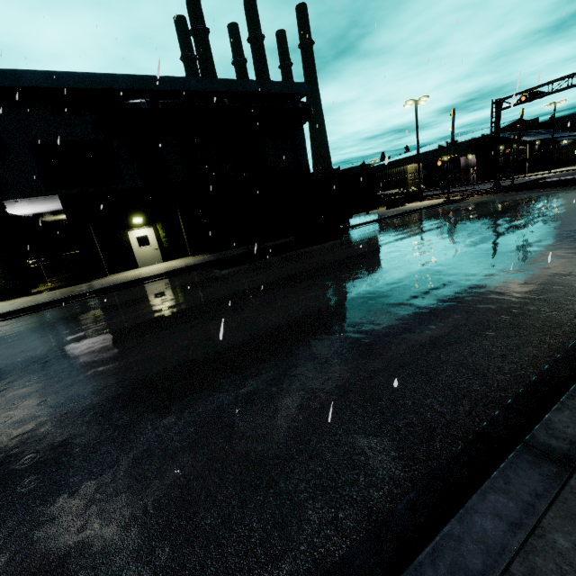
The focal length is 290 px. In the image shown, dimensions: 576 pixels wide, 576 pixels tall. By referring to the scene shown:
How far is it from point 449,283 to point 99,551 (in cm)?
761

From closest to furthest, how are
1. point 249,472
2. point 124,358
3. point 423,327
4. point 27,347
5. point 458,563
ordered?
1. point 458,563
2. point 249,472
3. point 423,327
4. point 124,358
5. point 27,347

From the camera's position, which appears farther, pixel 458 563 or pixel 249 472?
pixel 249 472

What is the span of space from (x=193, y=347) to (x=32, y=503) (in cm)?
328

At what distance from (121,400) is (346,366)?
143 inches

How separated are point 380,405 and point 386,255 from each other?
28.0 feet

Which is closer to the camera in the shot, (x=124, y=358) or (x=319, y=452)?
(x=319, y=452)

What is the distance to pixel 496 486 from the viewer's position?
2107 mm

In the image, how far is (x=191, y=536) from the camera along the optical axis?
2.43 metres

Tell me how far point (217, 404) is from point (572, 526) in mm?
3604

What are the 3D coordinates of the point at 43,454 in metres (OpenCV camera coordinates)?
(-3.15, 2.15, 3.71)

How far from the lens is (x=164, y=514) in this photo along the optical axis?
8.72 feet

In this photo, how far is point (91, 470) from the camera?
3.32 meters

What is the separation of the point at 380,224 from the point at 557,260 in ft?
46.3

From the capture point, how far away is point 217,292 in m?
10.1

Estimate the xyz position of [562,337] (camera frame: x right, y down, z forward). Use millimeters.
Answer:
(3987, 711, 4176)

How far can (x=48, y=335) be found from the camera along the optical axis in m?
8.81

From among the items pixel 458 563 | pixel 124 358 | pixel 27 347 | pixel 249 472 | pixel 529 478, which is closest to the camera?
pixel 458 563

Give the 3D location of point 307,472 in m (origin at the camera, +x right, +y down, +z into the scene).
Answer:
(0.19, 1.80, 2.82)

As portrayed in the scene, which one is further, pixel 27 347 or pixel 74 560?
pixel 27 347

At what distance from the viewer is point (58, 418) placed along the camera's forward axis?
443cm

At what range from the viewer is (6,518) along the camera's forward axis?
9.53 feet

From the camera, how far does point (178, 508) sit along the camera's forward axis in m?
2.68
